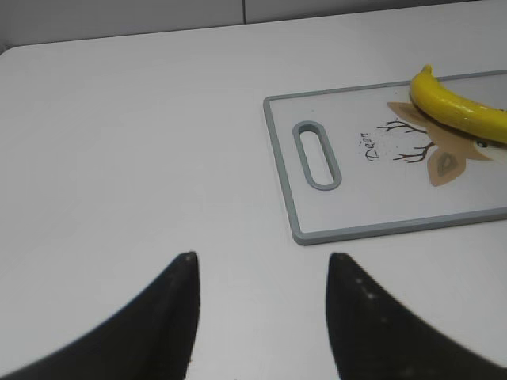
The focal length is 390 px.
The gripper needs to line up with the banana; what side-to-side move does that take, in cm? Count right as positive.
Answer: +24.8
how much further forward from the gripper tips to the banana
(in cm)
Answer: 32.5
